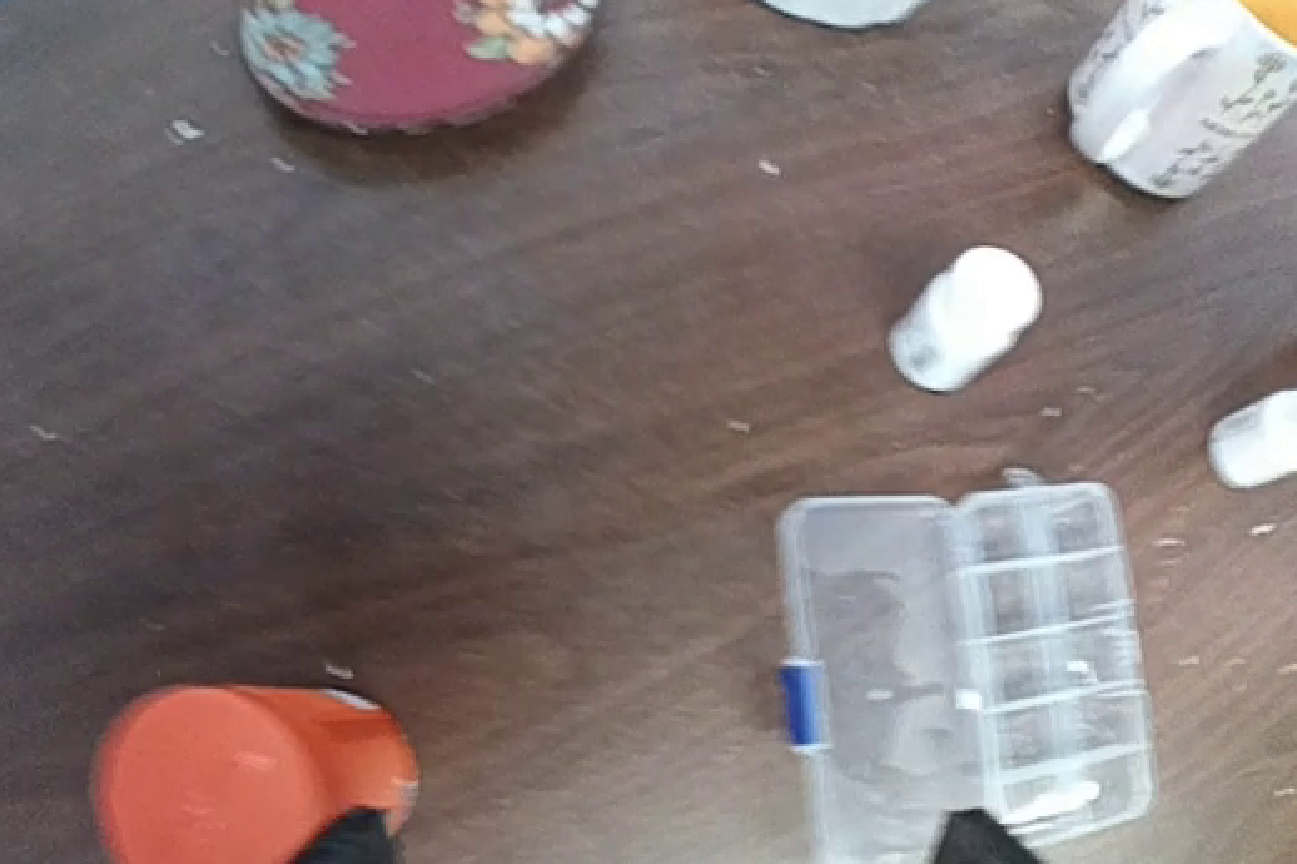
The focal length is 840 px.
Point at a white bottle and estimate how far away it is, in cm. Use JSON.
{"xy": [972, 311], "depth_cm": 26.1}
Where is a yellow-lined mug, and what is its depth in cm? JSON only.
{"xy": [1223, 36], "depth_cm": 25.7}
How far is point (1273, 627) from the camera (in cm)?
29.7
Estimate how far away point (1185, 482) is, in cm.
31.3
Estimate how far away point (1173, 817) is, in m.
0.27
